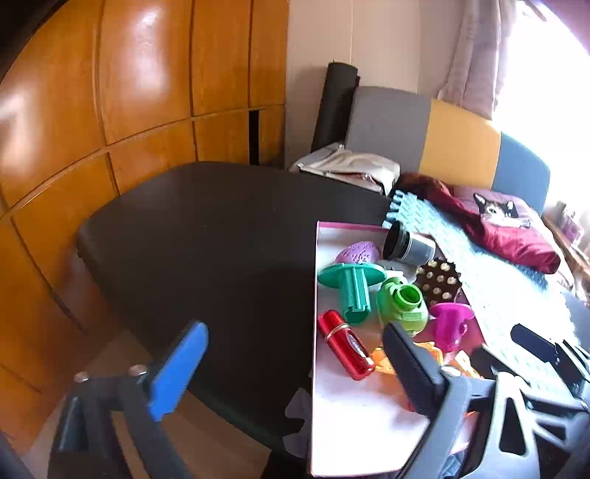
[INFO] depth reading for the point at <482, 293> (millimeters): 258
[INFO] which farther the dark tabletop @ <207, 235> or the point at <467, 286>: dark tabletop @ <207, 235>
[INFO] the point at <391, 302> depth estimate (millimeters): 204
